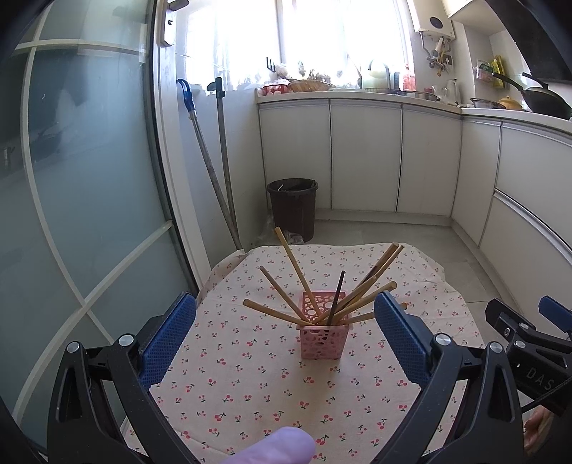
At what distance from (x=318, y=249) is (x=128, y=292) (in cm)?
48.5

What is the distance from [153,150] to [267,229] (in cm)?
83.1

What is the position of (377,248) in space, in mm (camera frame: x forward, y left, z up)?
(595, -261, -45)

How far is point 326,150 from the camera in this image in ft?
3.783

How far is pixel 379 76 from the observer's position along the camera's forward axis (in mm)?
1174

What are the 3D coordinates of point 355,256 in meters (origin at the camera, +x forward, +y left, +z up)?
(0.572, -0.186, -0.062)

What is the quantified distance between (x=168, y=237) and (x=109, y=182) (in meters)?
0.179

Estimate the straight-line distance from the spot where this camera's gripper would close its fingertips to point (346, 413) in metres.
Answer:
0.263

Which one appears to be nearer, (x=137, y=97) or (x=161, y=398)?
(x=161, y=398)

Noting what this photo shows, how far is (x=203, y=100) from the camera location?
0.631 meters

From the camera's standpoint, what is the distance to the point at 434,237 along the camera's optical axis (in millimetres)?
1105

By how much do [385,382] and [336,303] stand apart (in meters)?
0.179

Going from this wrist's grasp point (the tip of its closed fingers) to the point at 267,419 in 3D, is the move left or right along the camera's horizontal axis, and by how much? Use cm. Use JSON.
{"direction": "left", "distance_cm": 2.7}

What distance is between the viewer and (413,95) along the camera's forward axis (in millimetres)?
1008

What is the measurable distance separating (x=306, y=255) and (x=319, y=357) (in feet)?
1.013

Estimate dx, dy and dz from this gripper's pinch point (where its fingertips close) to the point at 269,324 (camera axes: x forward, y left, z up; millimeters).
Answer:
(272, 33, -144)

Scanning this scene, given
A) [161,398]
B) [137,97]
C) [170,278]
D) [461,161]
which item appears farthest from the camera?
[461,161]

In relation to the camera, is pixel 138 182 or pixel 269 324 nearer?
pixel 138 182

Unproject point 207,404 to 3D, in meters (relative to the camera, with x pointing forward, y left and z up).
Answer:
(0.249, 0.122, -0.266)

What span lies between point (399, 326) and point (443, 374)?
0.035 m

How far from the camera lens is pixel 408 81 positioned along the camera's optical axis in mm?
1222

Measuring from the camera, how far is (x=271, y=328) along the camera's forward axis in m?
0.395

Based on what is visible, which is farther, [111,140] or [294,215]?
[294,215]

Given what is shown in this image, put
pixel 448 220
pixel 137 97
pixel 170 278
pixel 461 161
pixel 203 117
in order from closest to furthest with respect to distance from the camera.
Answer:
pixel 137 97
pixel 170 278
pixel 203 117
pixel 461 161
pixel 448 220

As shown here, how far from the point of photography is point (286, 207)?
1.064 meters

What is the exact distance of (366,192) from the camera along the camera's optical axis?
122.0cm

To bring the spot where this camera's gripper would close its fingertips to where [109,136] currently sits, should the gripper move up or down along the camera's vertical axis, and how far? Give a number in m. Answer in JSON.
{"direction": "up", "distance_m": 0.189}
